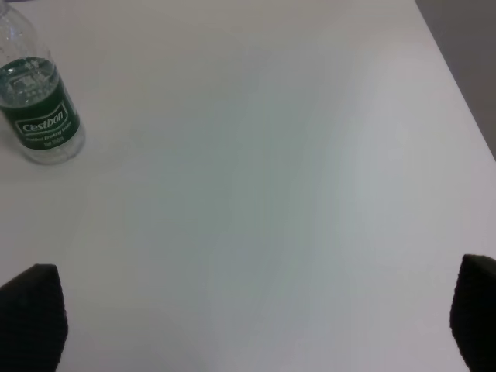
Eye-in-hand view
the bottle located at column 39, row 116 offset left or right of the gripper = Left 12.4cm.
the bottle located at column 39, row 116 ahead of fingertips along the approach axis = 18.7cm.
